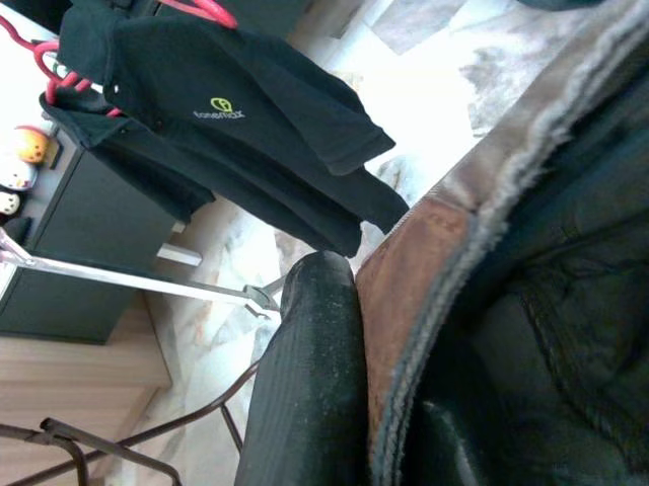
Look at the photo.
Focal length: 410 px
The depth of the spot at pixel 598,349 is 4.1 inches.
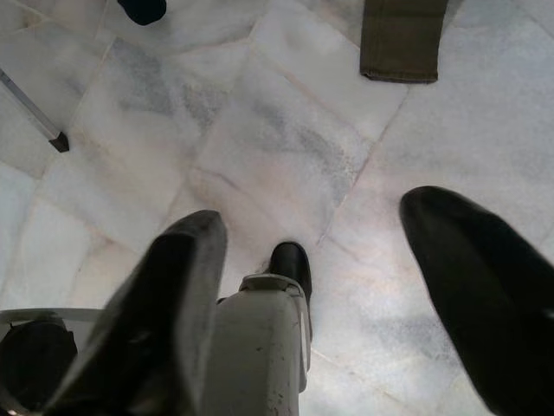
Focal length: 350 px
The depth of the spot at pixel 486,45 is 23.7 inches.
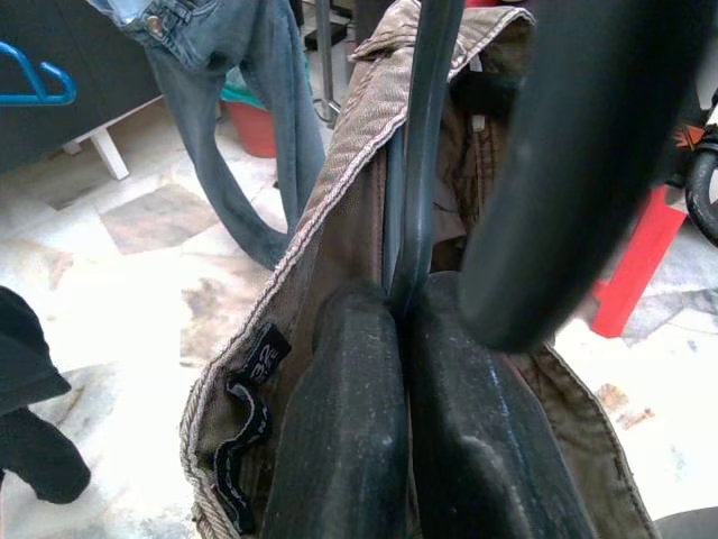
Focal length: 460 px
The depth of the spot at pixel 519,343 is 2.5 inches.
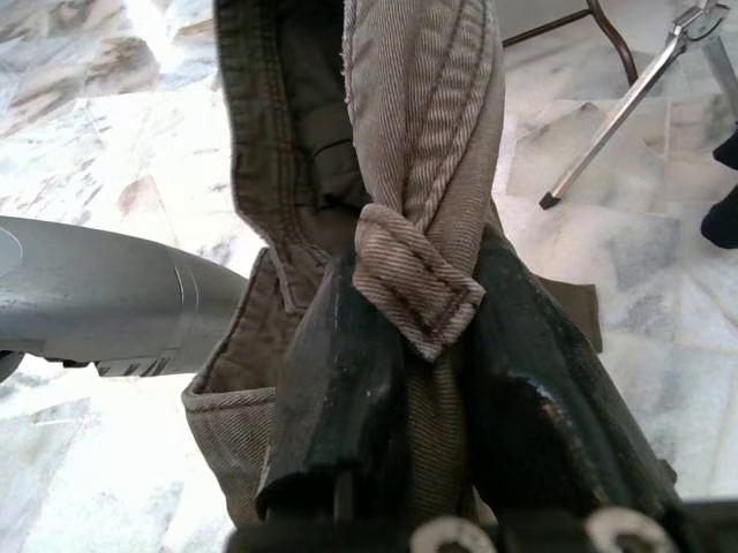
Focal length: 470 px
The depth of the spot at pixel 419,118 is 2.9 inches.
